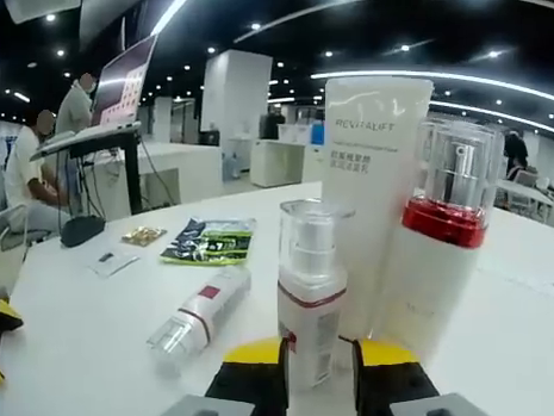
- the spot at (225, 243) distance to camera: 0.340 meters.
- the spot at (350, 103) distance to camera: 0.118 meters.
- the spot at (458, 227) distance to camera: 0.077 meters.
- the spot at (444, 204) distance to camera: 0.085 meters.
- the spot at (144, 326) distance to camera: 0.186 meters.
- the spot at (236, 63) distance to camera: 3.961 meters.
